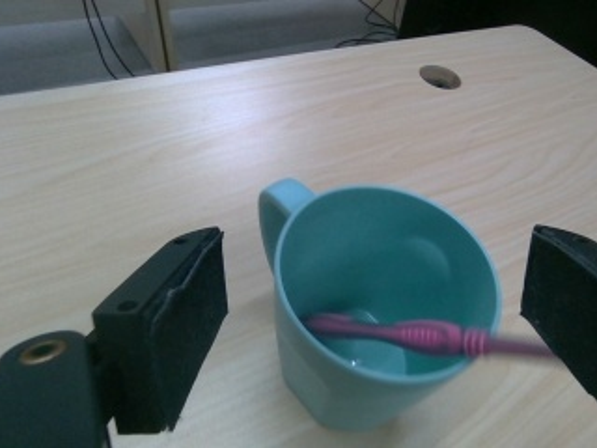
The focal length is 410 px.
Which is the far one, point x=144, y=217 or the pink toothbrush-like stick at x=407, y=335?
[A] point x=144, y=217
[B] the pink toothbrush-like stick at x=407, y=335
A

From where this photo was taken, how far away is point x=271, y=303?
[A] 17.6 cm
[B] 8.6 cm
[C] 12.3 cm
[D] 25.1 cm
D

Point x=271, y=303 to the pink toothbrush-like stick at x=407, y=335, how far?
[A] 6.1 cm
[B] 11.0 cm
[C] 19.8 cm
B

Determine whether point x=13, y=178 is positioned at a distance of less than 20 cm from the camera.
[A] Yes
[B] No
B

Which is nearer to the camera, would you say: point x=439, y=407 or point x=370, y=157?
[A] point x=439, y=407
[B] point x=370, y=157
A

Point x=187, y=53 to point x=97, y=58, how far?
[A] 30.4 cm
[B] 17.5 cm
A

